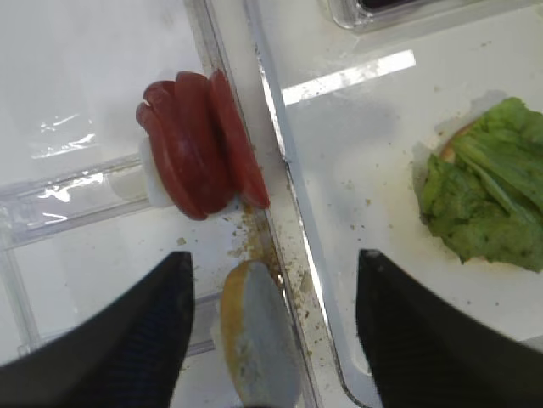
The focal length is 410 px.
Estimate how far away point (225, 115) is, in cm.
21.1
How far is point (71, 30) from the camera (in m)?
0.271
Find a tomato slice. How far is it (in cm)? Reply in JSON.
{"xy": [243, 167], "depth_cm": 21.4}
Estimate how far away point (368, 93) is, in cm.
26.9
